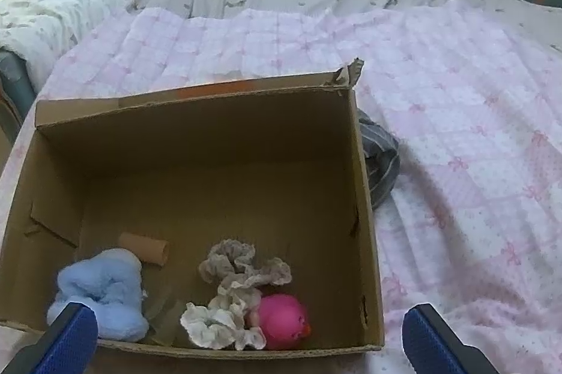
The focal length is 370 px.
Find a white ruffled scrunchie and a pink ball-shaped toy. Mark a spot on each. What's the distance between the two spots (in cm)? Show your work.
White ruffled scrunchie: at (217, 323), depth ≈ 24.9 cm
Pink ball-shaped toy: at (284, 320), depth ≈ 25.5 cm
Difference in the image plane ≈ 4.8 cm
Depth difference = 25.5 - 24.9 = 0.6 cm
Distance = √(difference in the image plane² + depth difference²) = √(4.8² + 0.6²) = 4.8 cm
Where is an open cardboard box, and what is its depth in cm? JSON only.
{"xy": [195, 146], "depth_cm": 32.8}
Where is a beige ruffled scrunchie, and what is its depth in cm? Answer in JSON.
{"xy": [244, 267], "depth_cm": 30.7}
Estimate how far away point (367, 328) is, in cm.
22.4
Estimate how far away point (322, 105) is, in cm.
27.1
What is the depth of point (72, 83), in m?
0.617
